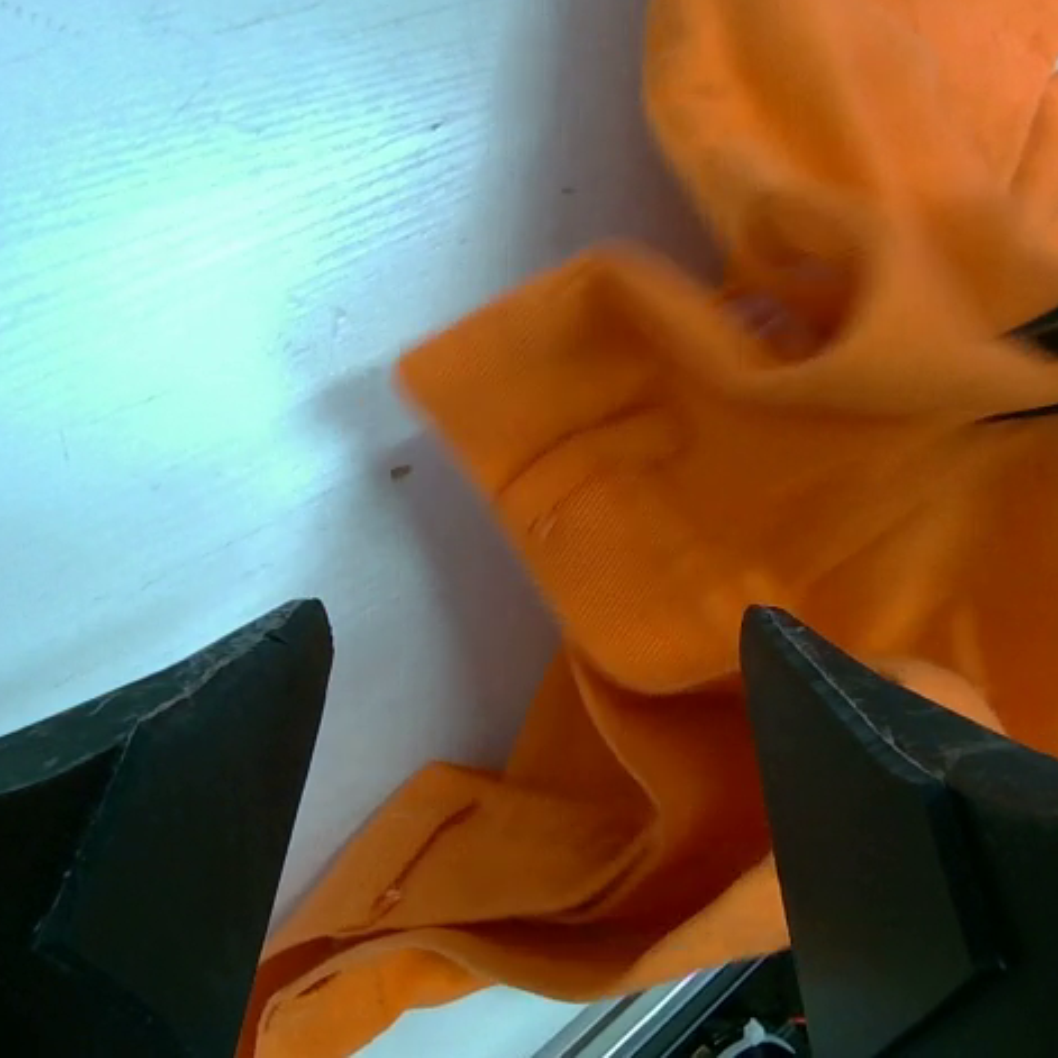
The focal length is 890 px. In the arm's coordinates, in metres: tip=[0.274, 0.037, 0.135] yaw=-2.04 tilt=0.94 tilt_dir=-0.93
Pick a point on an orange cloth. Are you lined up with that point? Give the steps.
Orange cloth: at (692, 452)
Where the gripper would land if lowered vertically: (325, 557)
Error right in the image ≈ 0.071 m
Error up in the image ≈ 0.030 m
Image right, in the arm's axes = (cos(yaw), sin(yaw)) = (cos(-2.04), sin(-2.04)) = (-0.452, -0.892)
Image up, in the arm's axes = (-sin(yaw), cos(yaw)) = (0.892, -0.452)
Move = error right × image right + error up × image up = 0.071 × (-0.452, -0.892) + 0.030 × (0.892, -0.452) = (-0.005, -0.077) m
Goal = tip + move = (0.274, 0.037) + (-0.005, -0.077) = (0.269, -0.040) m
Length of the move = √((-0.005)² + (-0.077)²) = 0.077 m
Lined up (within 0.02 m)? 0.077 ≥ 0.02, so no
